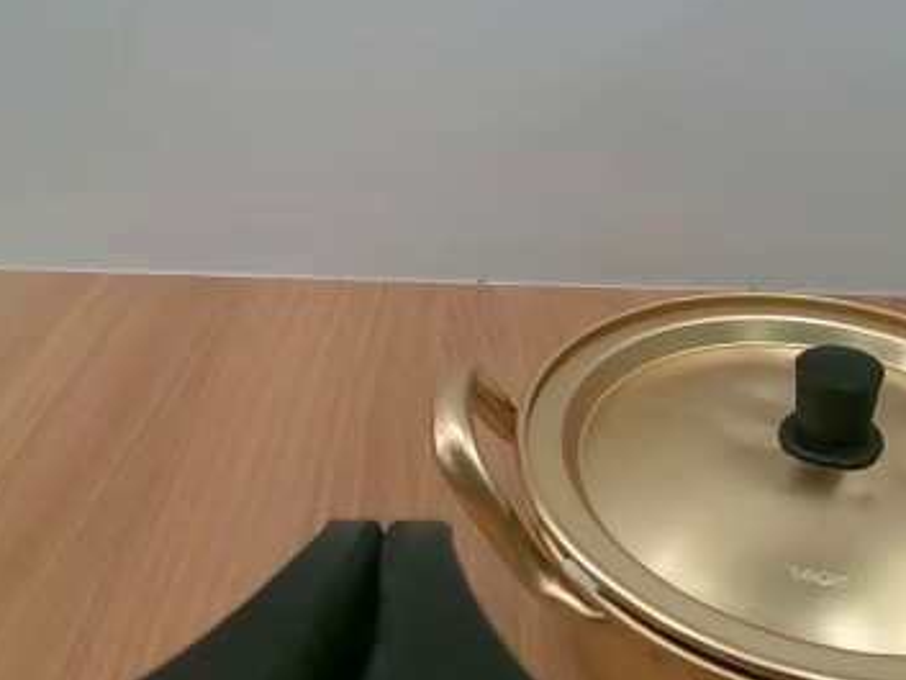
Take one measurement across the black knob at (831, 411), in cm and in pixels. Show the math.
Real size ≈ 3.1 cm
Opposite edges: (830, 465), (834, 347)
Apparent size = sqrt((834 - 830)^2 + (465 - 347)^2) = 118 px
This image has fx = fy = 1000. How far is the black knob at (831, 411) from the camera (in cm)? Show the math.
Depth = focal length * real size / apparent size = 1000 * 3.1 / 118 = 26.3 cm
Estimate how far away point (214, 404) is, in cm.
41.2
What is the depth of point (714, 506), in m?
0.255
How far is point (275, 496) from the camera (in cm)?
36.4
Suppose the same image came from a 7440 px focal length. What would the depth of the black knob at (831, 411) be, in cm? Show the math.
Depth = focal length * real size / apparent size = 7440 * 3.1 / 118 = 195.5 cm
